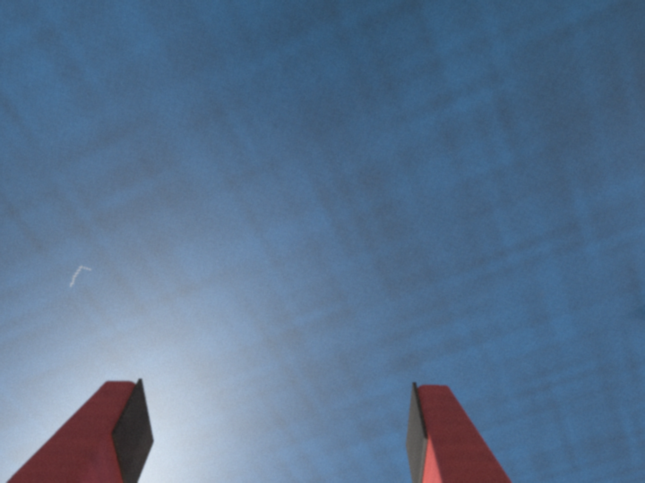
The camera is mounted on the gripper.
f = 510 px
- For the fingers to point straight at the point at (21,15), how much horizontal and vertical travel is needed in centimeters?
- Depth aside, aligning with the point at (21,15) needs a move of 5.9 centimetres left and 7.6 centimetres up.
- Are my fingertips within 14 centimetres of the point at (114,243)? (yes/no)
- yes
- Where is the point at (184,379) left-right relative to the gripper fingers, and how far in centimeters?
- To be in line with the point at (184,379), the fingertips should slide 3.5 centimetres left.
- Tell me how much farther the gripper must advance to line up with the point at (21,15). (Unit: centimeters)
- The gripper's remaining advance to be level with the point at (21,15) is 4.3 centimetres.
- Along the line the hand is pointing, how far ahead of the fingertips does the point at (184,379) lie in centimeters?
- The gripper's remaining advance to be level with the point at (184,379) is 4.3 centimetres.
